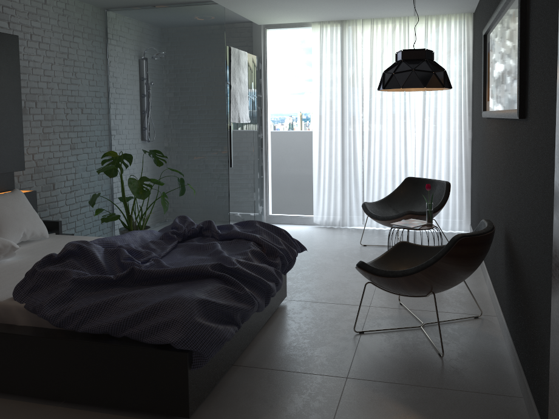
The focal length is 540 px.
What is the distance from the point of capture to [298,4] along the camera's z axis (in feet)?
17.0

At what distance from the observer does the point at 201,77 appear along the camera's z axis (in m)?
5.56

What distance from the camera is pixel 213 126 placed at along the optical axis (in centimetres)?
562

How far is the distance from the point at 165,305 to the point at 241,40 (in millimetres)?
4859

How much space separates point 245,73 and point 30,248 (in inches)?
122

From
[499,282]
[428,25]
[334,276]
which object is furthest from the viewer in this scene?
[428,25]

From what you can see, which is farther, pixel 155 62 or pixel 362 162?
pixel 362 162

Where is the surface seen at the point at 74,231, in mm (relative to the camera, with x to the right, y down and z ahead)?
(-2059, 214, 5498)

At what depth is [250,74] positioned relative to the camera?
6.21m

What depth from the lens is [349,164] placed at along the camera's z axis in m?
6.41

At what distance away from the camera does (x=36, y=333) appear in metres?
2.67

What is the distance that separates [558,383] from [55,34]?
17.0 feet

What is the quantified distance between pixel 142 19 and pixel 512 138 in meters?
4.18

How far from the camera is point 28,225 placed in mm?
3995

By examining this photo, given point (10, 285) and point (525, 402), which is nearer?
point (525, 402)

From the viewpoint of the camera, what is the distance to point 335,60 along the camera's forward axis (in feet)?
20.5

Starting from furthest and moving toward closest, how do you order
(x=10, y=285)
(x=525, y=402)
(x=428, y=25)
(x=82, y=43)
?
(x=428, y=25), (x=82, y=43), (x=10, y=285), (x=525, y=402)

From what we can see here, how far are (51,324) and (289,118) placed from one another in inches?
176

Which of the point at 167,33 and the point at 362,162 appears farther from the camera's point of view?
the point at 362,162

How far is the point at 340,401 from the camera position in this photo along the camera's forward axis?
2655 millimetres

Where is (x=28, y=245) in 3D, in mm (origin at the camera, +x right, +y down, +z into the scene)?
(-1835, 260, 4006)

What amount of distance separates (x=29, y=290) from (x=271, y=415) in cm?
136

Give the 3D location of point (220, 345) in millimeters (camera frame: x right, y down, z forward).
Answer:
(-268, 620, 2531)
